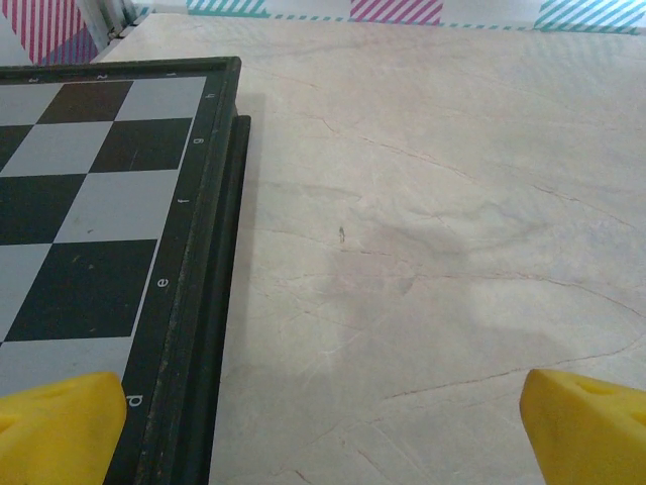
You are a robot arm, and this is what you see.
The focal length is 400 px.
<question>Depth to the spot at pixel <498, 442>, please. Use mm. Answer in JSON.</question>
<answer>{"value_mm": 140}</answer>
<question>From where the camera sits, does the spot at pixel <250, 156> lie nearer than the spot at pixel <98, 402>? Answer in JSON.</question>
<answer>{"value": false}</answer>
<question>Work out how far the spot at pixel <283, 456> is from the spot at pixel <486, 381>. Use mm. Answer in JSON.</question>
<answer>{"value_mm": 82}</answer>
